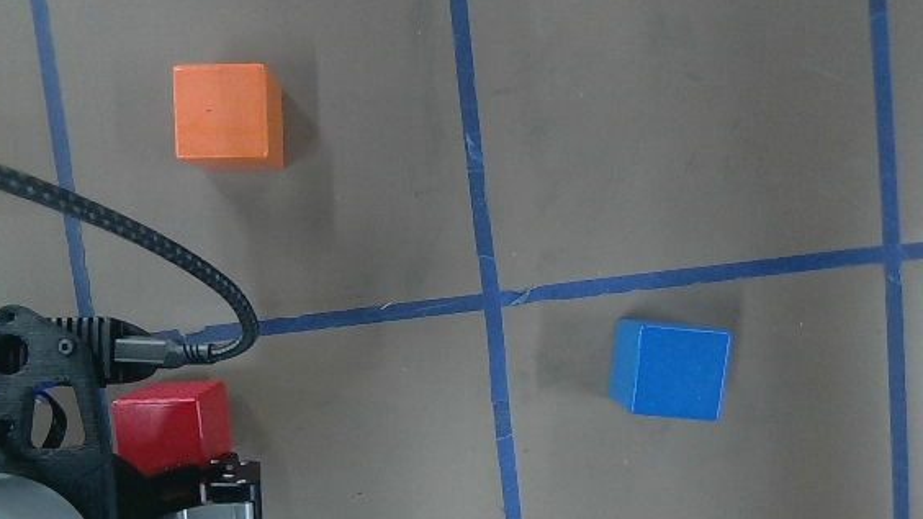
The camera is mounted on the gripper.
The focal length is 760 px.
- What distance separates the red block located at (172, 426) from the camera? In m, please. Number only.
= 0.398
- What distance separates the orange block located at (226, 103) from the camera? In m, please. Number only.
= 0.397
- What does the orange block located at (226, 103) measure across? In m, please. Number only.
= 0.057
